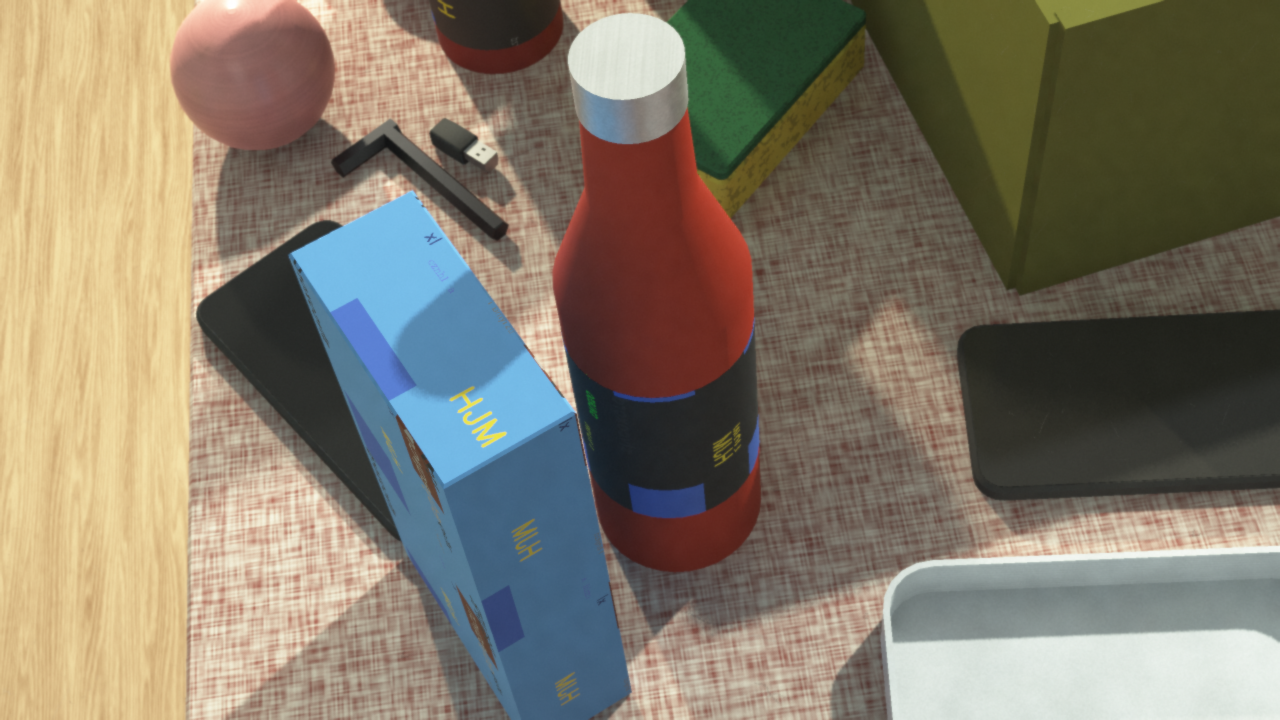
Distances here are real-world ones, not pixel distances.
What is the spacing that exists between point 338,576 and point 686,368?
184mm

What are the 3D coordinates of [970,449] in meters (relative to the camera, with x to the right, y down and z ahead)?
(0.119, 0.032, 0.644)

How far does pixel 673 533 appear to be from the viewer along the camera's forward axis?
60.8 cm

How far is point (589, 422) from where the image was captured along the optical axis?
0.570 metres

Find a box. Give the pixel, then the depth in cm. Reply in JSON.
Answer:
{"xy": [471, 459], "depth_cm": 45.2}

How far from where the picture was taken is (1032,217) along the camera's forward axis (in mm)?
647

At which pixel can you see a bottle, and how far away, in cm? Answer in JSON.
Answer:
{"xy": [656, 311], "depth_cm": 50.8}

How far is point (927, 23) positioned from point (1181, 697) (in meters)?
0.268

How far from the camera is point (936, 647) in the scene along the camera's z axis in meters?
0.605

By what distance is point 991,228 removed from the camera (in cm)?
68.4

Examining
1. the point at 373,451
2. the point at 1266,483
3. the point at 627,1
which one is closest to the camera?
the point at 373,451

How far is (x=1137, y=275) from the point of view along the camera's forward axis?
687 millimetres

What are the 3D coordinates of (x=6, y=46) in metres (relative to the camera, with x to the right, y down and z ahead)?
(-0.726, -0.359, 2.048)

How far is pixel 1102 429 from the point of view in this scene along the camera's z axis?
25.25 inches

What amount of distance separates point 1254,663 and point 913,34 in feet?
0.898

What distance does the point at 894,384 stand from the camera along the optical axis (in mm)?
668

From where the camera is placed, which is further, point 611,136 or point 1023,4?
point 1023,4

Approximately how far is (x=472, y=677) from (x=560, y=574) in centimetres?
11.5

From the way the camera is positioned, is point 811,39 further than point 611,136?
Yes
